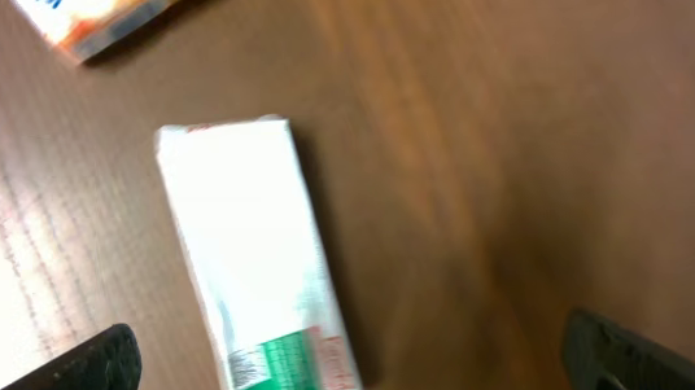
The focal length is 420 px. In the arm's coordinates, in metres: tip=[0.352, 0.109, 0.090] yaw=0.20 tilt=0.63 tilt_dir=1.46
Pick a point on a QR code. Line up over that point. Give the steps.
QR code: at (247, 362)
Going straight down, the gripper lands at: (299, 318)
Offset right in the picture ≈ -0.020 m
Offset up in the picture ≈ -0.016 m
Picture right, in the arm's axes = (cos(yaw), sin(yaw)) = (cos(0.20), sin(0.20)) = (0.980, 0.199)
Picture up, in the arm's axes = (-sin(yaw), cos(yaw)) = (-0.199, 0.980)
Move = offset right · picture right + offset up · picture up = -0.020 · (0.980, 0.199) + (-0.016) · (-0.199, 0.980) = (-0.016, -0.020) m
Goal = tip + move = (0.352, 0.109) + (-0.016, -0.020) = (0.336, 0.089) m
Length of the move = √((-0.016)² + (-0.020)²) = 0.026 m
Lined up already (within 0.02 m)? 0.026 ≥ 0.02, so no
